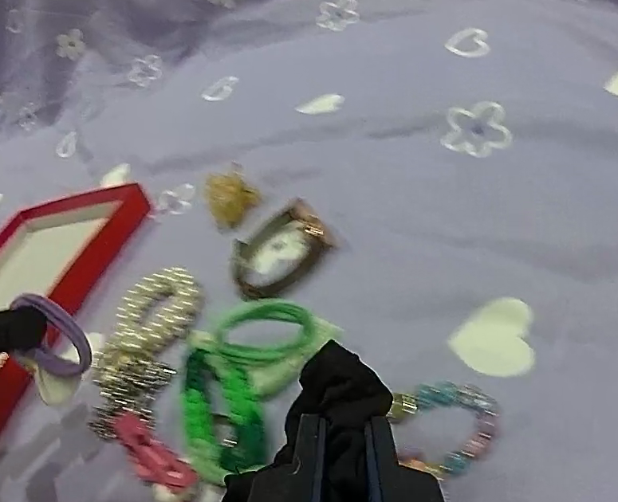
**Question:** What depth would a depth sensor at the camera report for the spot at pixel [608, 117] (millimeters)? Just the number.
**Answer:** 254

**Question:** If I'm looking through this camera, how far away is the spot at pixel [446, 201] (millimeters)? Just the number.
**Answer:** 264

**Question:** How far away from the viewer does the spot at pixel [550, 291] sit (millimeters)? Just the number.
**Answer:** 198

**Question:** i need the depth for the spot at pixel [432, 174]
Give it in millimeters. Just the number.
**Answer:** 285

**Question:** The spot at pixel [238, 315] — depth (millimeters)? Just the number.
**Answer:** 211

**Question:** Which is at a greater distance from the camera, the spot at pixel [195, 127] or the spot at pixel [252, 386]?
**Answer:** spot at pixel [195, 127]

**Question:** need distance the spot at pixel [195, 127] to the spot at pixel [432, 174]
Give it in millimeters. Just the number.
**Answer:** 261

